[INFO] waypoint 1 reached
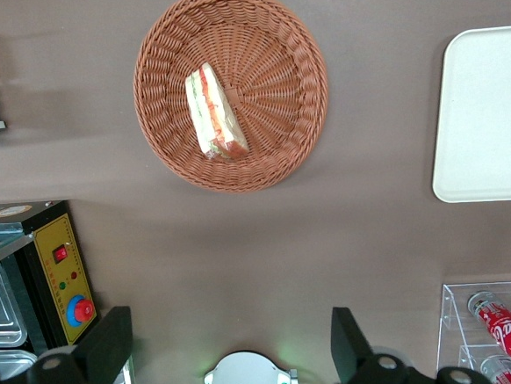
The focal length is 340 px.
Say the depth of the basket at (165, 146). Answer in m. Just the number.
0.557

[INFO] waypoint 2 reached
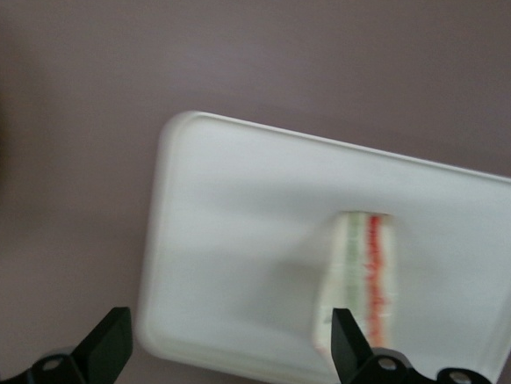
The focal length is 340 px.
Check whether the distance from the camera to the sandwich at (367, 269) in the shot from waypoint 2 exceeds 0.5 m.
No.

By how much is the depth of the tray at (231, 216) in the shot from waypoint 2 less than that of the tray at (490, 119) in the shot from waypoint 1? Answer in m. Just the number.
0.185

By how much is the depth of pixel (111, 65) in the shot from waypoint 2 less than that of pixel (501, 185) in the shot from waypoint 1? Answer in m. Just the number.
0.229

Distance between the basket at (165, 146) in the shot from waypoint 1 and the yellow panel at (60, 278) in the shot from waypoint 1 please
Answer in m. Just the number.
0.307

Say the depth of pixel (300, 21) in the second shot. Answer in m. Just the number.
0.308

